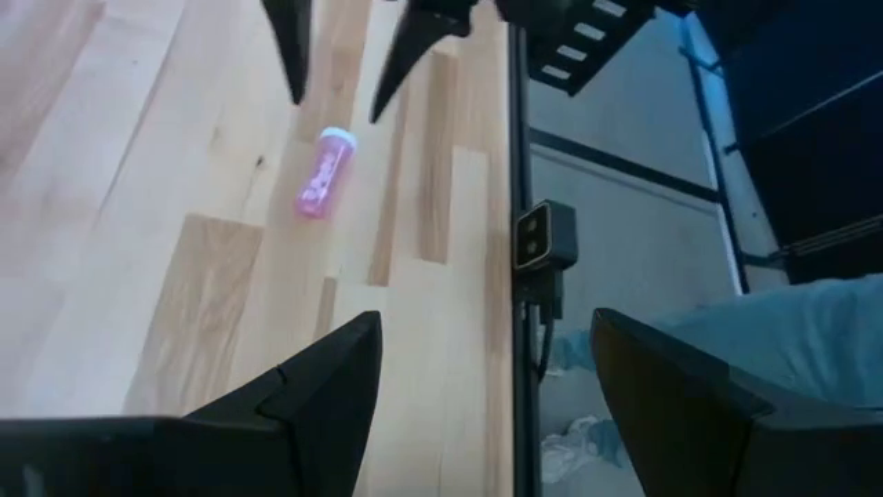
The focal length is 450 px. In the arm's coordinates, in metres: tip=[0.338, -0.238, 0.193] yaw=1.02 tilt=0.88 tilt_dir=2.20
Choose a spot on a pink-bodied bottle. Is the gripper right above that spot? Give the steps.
Pink-bodied bottle: at (338, 142)
Going straight down, the gripper lands at: (331, 410)
Offset right in the picture ≈ -0.020 m
Offset up in the picture ≈ 0.176 m
Picture right, in the arm's axes = (cos(yaw), sin(yaw)) = (cos(1.02), sin(1.02)) = (0.523, 0.852)
Picture up, in the arm's axes = (-sin(yaw), cos(yaw)) = (-0.852, 0.523)
Move = offset right × picture right + offset up × picture up = -0.020 × (0.523, 0.852) + 0.176 × (-0.852, 0.523) = (-0.160, 0.075) m
Target = tip + move = (0.338, -0.238) + (-0.160, 0.075) = (0.178, -0.163) m
Distance to move = √((-0.160)² + 0.075²) = 0.177 m
Lined up (within 0.02 m)? 0.177 ≥ 0.02, so no
